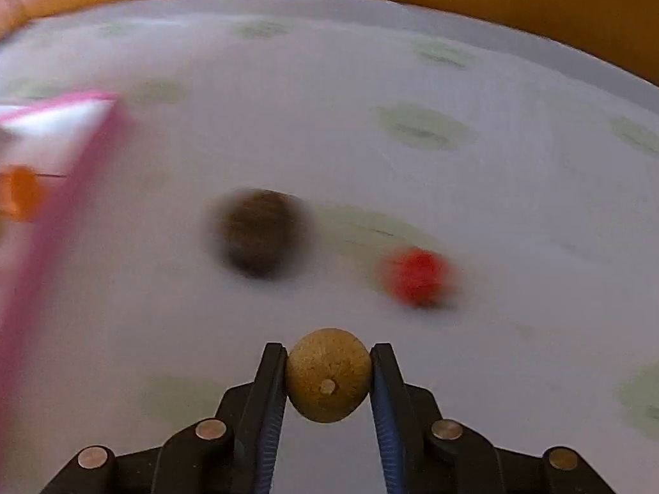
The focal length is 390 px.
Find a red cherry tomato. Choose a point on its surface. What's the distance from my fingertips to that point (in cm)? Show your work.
Where the fingertips would meet: pixel (331, 358), depth ≈ 12.9 cm
Red cherry tomato: pixel (418, 275), depth ≈ 17.7 cm
Ahead = object depth − fingertip depth = 17.7 − 12.9 = 4.8 cm
Right of the fingertips ≈ 4.1 cm
Down from the fingertips ≈ -2.5 cm
Distance = √(ahead² + right² + down²) = √(4.8² + 4.1² + (-2.5)²) = 6.8 cm
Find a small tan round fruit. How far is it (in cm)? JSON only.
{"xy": [330, 364], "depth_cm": 10.4}
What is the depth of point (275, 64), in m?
0.294
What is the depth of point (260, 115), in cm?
26.2
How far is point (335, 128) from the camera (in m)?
0.251
